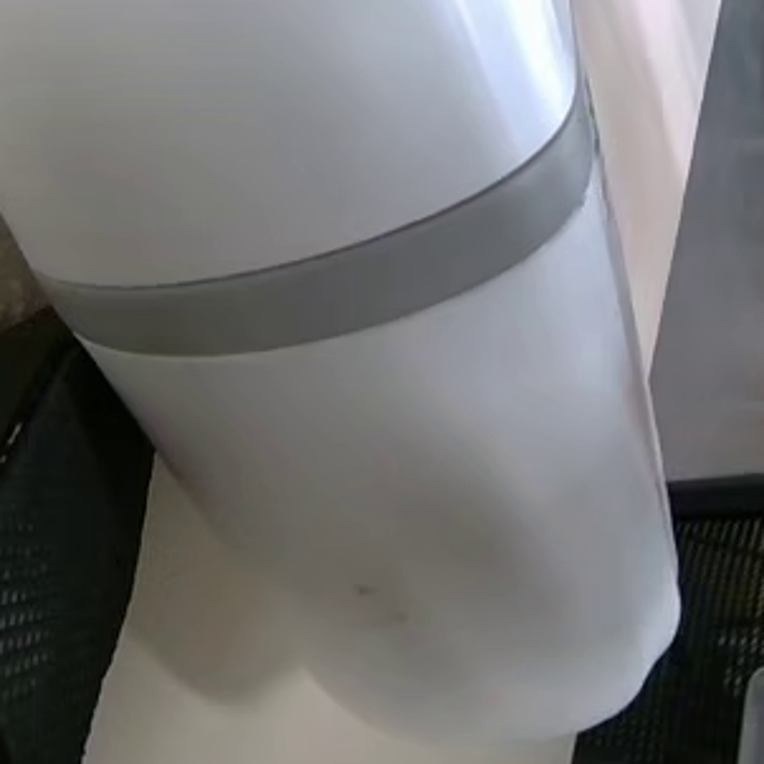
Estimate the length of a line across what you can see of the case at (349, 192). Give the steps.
Physical size ≈ 4.2 cm
Endpoints: (24, 255), (596, 145)
Size in the image = sqrt((596 - 24)^2 + (255 - 145)^2) = 582 px
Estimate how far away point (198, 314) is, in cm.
6.7
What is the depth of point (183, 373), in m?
0.071
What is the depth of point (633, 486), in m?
0.089
